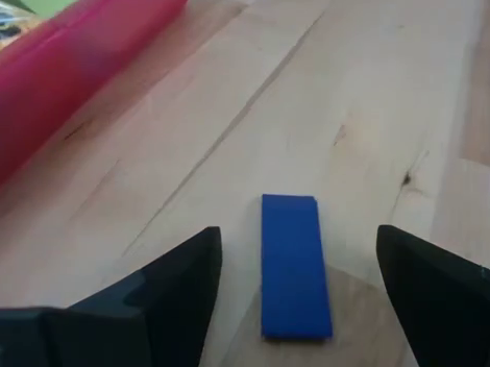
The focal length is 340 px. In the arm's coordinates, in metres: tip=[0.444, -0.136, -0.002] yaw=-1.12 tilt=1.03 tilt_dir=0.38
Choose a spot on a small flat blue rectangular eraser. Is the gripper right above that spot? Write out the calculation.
Small flat blue rectangular eraser: at (295, 265)
Where the gripper would land: (295, 245)
Offset right in the image ≈ 0.000 m
Offset up in the image ≈ -0.007 m
Image right, in the arm's axes = (cos(yaw), sin(yaw)) = (cos(-1.12), sin(-1.12)) = (0.436, -0.900)
Image up, in the arm's axes = (-sin(yaw), cos(yaw)) = (0.900, 0.436)
Move = offset right × image right + offset up × image up = 0.000 × (0.436, -0.900) + (-0.007) × (0.900, 0.436) = (-0.006, -0.003) m
Target = tip + move = (0.444, -0.136) + (-0.006, -0.003) = (0.438, -0.139) m
Length of the move = √((-0.006)² + (-0.003)²) = 0.007 m
Lined up (within 0.02 m)? 0.007 < 0.02, so yes
